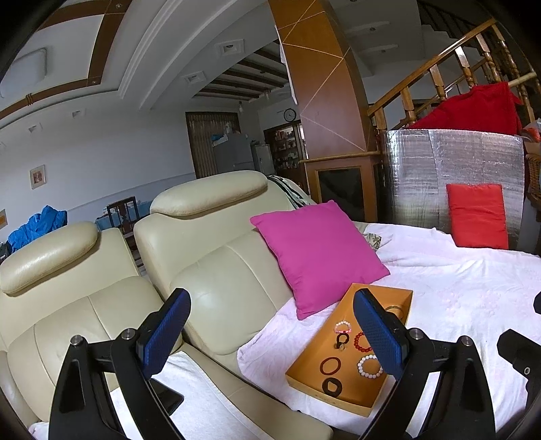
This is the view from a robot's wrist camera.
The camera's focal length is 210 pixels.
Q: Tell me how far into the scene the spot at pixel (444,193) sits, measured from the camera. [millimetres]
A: 886 mm.
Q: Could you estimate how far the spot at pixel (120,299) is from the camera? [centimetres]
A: 48.6 cm.
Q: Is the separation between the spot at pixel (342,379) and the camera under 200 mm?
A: Nope.
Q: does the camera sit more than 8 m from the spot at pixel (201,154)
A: Nope.
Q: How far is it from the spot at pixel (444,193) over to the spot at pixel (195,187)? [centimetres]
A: 130.5 cm.
